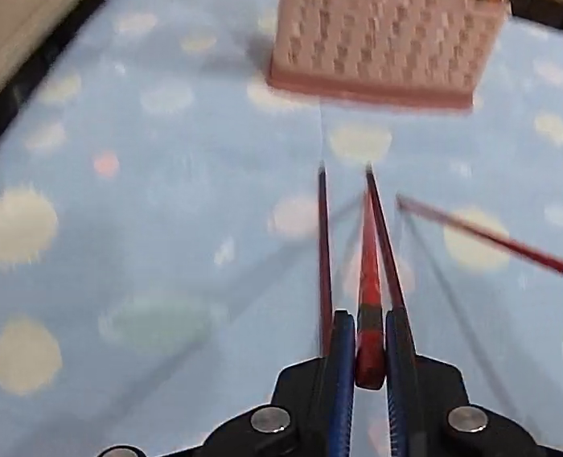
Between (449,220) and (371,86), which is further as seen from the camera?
(371,86)

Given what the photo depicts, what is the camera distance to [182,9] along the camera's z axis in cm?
48.3

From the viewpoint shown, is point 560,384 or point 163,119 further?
point 163,119

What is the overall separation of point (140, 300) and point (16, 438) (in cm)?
11.2

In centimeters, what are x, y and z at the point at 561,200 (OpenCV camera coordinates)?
(22.7, -2.1, 35.7)

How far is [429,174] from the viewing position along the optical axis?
1.184ft

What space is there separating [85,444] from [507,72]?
501 millimetres

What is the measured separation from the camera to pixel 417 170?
36.3 centimetres

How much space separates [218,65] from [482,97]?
0.251 meters

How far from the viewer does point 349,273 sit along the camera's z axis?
30.6 cm

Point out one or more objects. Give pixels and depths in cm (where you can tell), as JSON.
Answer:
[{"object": "red chopstick", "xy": [368, 269]}, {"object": "pink utensil basket", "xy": [384, 35], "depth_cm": 35.7}]

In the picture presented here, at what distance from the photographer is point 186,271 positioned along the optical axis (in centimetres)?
29.8

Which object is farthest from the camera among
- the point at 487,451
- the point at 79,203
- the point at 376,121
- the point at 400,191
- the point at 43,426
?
the point at 376,121

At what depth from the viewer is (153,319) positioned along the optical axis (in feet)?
0.910

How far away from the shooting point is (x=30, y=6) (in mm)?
360

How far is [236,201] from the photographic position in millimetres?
333

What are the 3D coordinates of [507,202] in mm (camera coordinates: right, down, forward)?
(172, -19, 351)

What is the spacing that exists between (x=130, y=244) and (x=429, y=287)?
191mm
